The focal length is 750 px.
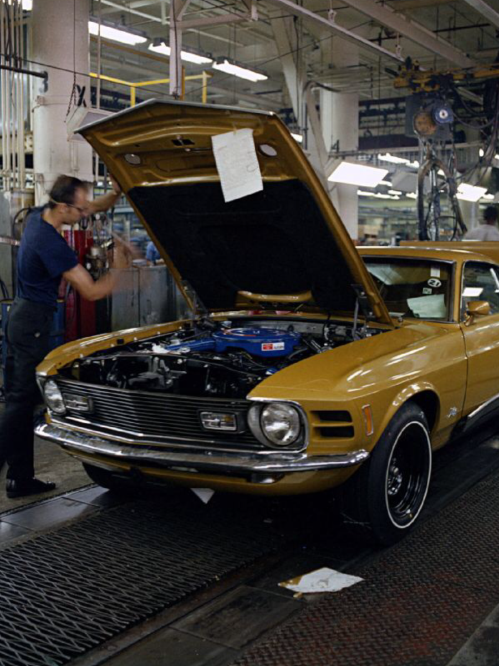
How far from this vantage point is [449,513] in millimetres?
4160

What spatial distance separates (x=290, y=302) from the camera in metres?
4.59

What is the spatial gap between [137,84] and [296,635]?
7855 mm

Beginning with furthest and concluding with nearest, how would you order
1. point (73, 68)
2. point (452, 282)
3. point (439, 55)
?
point (439, 55) > point (73, 68) > point (452, 282)

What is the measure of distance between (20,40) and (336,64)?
265 inches

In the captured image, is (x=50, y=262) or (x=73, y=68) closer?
(x=50, y=262)

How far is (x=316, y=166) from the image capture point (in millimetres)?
13570

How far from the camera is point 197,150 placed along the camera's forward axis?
393cm

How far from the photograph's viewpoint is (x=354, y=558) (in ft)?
11.8

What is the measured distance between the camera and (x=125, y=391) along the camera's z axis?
359 centimetres

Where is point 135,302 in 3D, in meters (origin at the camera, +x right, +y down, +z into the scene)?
(-1.41, -0.38, 9.23)

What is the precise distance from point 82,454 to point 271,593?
4.10 ft

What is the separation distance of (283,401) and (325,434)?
10.1 inches

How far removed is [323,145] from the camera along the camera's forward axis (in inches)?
540

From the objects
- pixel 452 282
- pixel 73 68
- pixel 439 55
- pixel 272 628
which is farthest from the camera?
pixel 439 55

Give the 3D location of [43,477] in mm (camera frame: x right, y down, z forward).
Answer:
(-1350, 947, 4926)

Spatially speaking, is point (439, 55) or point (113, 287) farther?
point (439, 55)

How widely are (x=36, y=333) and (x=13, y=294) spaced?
446 centimetres

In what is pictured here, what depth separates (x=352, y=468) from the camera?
3381 mm

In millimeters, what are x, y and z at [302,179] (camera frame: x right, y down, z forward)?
(265, -768, 3764)

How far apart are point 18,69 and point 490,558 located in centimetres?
699

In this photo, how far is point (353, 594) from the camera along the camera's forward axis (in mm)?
3219

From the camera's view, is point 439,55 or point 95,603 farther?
point 439,55
